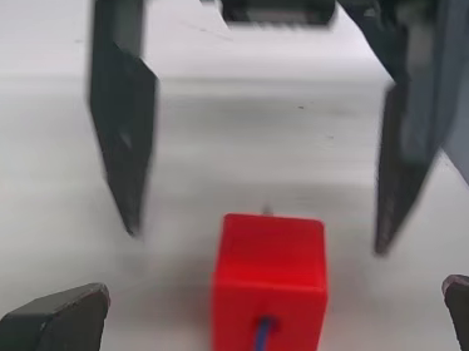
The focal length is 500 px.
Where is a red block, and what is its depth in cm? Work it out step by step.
Location: (271, 276)
Edge pixels: (213, 283), (326, 292)
Apparent size = sqrt((326 - 213)^2 + (292 - 283)^2) = 113 px
Real size ≈ 2.8 cm
Depth = focal length * real size / apparent size = 500 * 2.8 / 113 = 12.4 cm
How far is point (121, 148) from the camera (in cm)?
14.3
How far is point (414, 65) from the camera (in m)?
0.129
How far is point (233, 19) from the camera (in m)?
0.155
